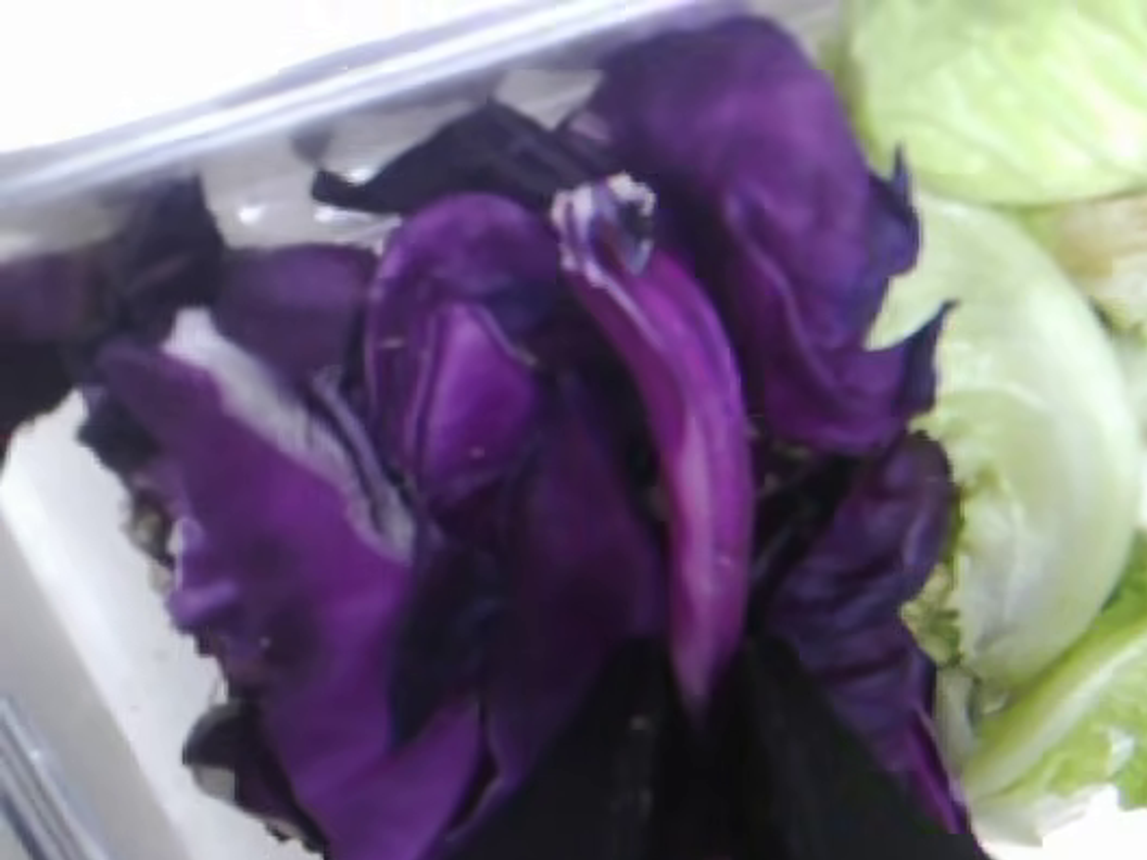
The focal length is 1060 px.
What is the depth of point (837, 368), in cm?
11.0
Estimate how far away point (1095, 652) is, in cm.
14.1
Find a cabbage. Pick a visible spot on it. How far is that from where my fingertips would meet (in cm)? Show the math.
Where the fingertips would meet: pixel (706, 717), depth ≈ 12.1 cm
Cabbage: pixel (1030, 418), depth ≈ 12.9 cm
Ahead = object depth - fingertip depth = 12.9 - 12.1 = 0.8 cm
Right of the fingertips ≈ 3.9 cm
Down from the fingertips ≈ -3.4 cm
Distance = √(ahead² + right² + down²) = √(0.8² + 3.9² + (-3.4)²) = 5.2 cm
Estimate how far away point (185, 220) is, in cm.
10.1
